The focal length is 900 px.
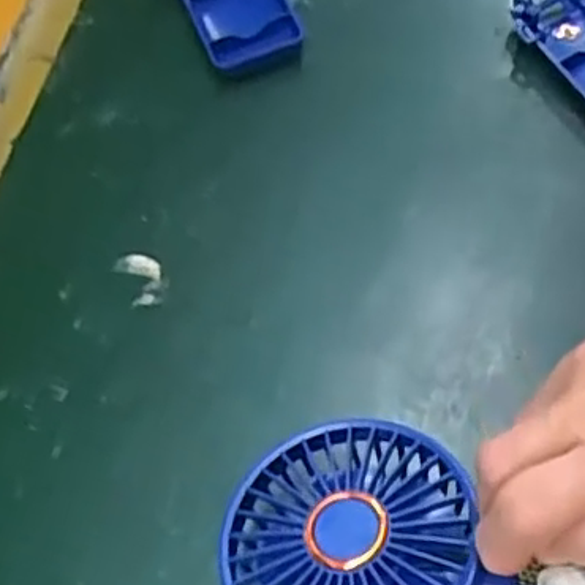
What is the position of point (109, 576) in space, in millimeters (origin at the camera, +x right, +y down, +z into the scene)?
(-69, 108, 342)

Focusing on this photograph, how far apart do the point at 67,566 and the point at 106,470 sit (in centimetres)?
3.9

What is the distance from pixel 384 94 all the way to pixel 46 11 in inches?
6.85

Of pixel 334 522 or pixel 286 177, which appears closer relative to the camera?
pixel 334 522

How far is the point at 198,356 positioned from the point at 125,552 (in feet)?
0.28

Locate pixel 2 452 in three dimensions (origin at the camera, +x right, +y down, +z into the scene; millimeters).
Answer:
(-116, 65, 369)

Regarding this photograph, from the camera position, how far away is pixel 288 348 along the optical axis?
0.38m

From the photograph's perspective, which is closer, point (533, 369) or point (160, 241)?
point (533, 369)

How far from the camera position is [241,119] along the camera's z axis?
425mm

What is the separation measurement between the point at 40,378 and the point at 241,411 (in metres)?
0.09

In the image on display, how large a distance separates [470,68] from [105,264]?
0.645 ft

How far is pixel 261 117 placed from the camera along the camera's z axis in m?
0.42

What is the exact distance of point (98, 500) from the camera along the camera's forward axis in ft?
1.17

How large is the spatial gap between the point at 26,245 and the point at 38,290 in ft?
0.08

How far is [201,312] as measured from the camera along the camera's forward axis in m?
0.39

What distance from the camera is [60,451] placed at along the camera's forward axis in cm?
36.7

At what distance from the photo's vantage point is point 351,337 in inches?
14.77

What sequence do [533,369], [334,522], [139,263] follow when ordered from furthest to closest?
[139,263] → [533,369] → [334,522]

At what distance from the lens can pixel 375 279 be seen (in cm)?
39.1

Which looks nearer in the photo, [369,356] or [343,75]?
[369,356]

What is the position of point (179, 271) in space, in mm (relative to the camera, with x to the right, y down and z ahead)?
(-48, -9, 397)

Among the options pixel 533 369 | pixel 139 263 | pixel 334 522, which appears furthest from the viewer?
pixel 139 263

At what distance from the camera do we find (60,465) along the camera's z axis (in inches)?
14.35
